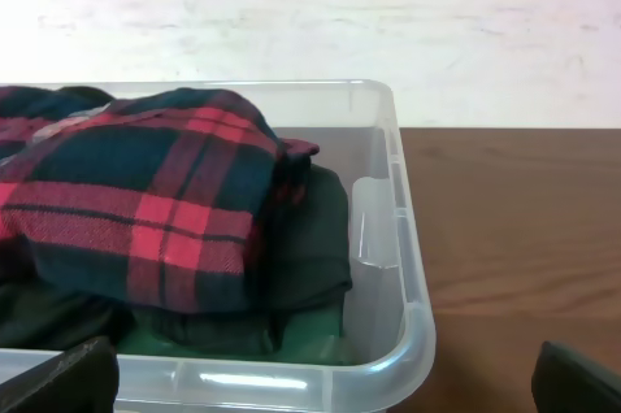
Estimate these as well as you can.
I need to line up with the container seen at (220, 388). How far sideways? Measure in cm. 3.1 cm to the left
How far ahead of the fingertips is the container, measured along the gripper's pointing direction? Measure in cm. approx. 2.1 cm
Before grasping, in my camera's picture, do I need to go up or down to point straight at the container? down
